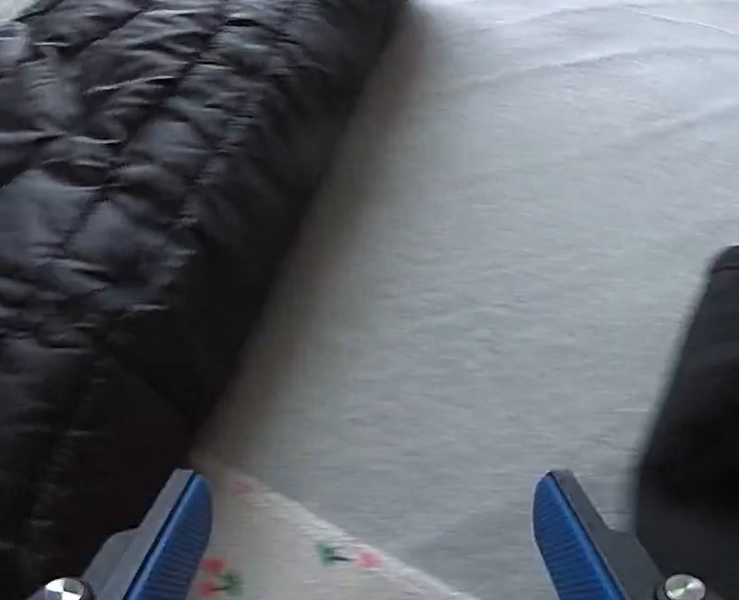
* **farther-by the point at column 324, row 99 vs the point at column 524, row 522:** 2.4 inches.
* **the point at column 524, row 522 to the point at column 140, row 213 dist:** 5.0 inches.
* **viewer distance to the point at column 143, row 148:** 5.9 inches.
